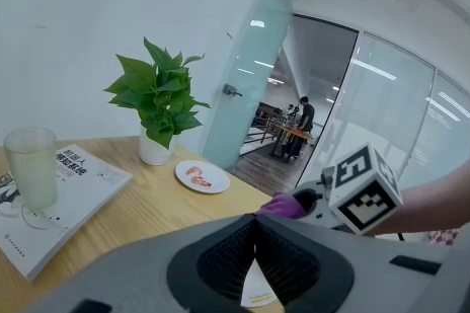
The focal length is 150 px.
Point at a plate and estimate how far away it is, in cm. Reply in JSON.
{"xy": [201, 176], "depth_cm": 40.1}
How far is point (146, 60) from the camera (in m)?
0.586
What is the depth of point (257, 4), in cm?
105.5
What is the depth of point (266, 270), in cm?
8.6
